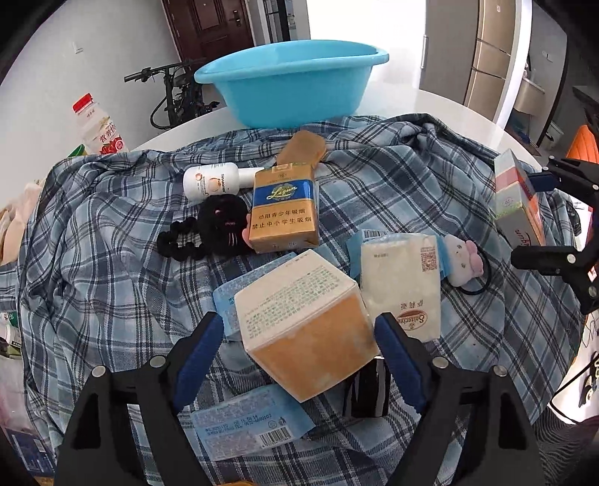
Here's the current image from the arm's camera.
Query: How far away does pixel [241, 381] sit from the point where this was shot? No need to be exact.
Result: I'd say 14 centimeters.
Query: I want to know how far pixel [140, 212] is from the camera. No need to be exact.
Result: It's roughly 23 centimeters from the lens.
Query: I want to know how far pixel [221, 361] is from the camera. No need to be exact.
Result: Depth: 16 centimeters.
